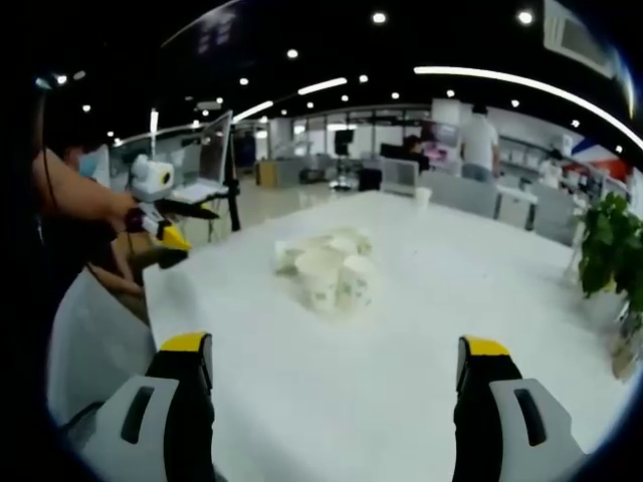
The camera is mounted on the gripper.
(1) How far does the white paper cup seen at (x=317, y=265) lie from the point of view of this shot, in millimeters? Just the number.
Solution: 329
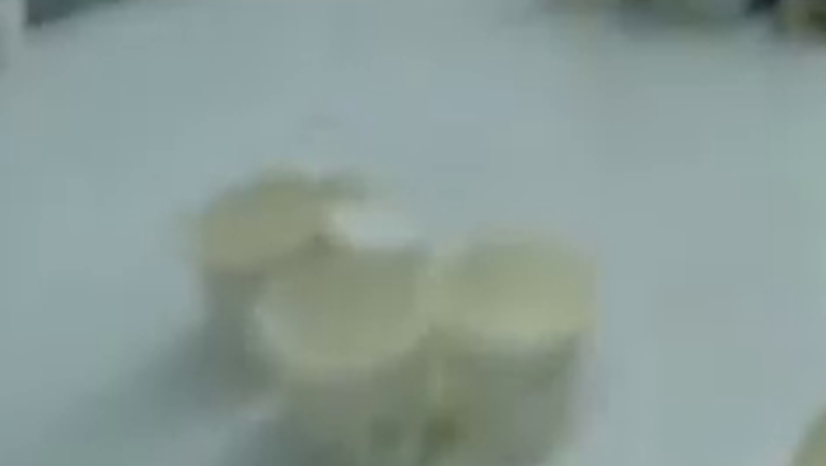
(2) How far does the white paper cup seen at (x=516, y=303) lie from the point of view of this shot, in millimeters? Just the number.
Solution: 304
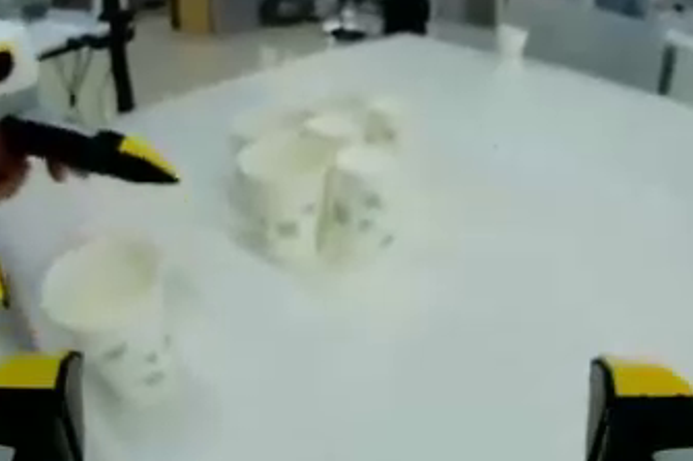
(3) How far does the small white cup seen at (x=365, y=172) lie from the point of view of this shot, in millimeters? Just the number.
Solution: 316
